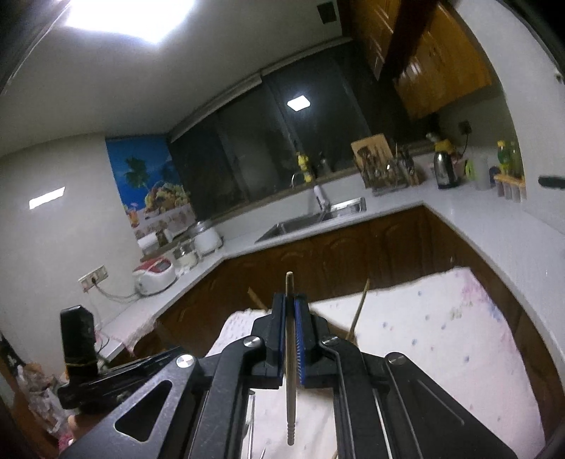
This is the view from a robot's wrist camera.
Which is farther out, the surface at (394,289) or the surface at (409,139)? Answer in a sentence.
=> My answer is the surface at (409,139).
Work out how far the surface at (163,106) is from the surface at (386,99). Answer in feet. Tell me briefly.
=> roughly 6.7 feet
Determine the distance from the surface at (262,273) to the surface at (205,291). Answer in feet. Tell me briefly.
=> ~1.4 feet
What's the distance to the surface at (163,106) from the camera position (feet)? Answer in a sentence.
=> The surface at (163,106) sits about 5.0 feet away.
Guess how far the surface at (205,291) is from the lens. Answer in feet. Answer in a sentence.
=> That's 4.6 feet.
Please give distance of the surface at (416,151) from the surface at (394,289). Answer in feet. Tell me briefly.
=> Close to 4.7 feet.
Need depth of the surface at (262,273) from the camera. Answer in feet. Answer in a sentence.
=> It's roughly 5.2 feet from the lens.
